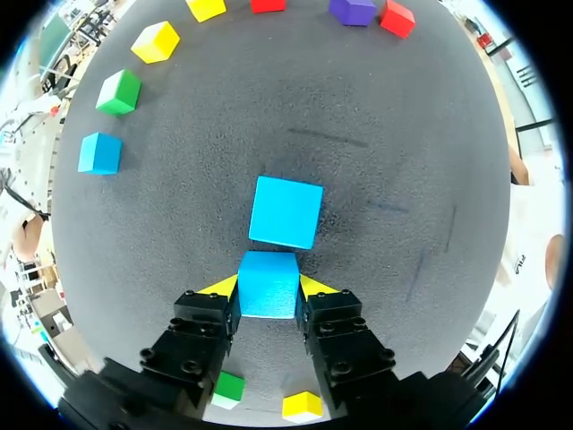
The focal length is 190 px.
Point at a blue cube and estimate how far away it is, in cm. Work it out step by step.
Location: (287, 205)
Endpoints: (253, 207), (318, 218)
Apparent span = sqrt((318 - 253)**2 + (218 - 207)**2) = 66 px
Physical span ~ 2.9 cm
Depth = focal length * physical span / apparent span = 190 * 2.9 / 66 = 8.3 cm
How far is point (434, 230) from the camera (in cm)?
10.5
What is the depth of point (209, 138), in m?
0.11
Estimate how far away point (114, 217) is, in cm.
12.1
